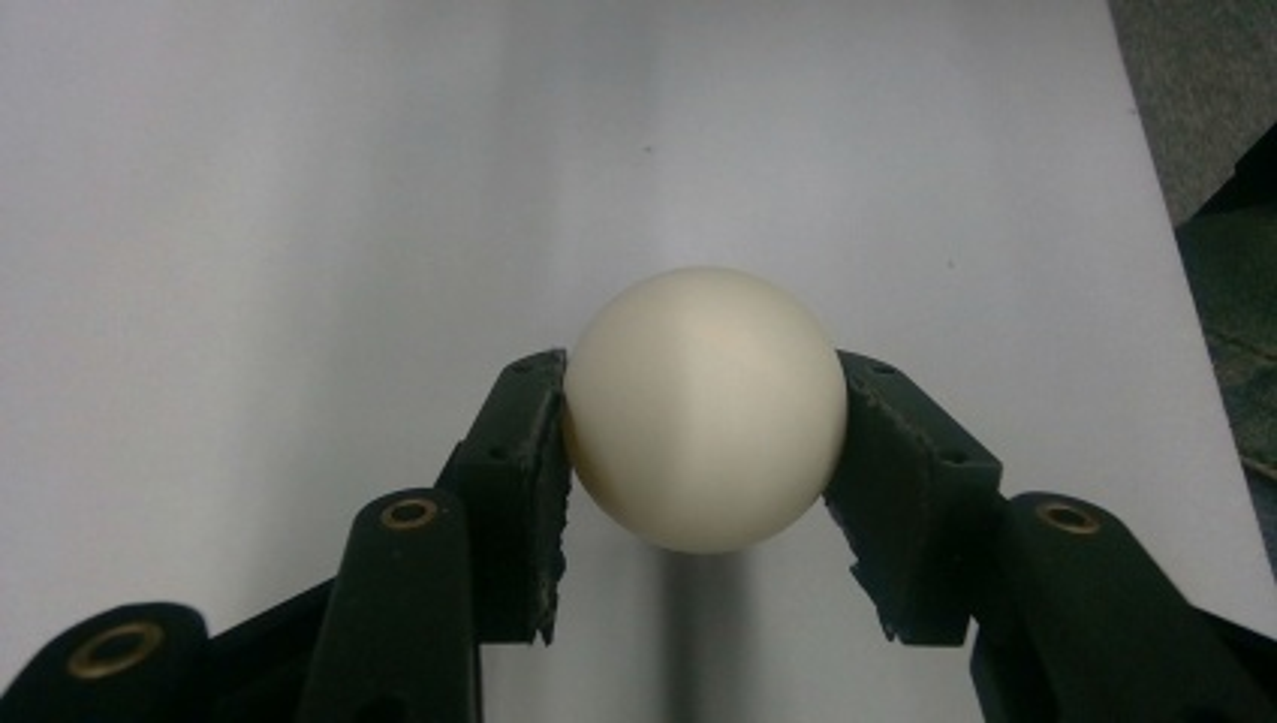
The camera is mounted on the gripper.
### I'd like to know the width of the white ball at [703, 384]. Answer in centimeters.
Approximately 3.7 cm.

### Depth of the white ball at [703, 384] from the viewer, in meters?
Depth: 0.080 m.

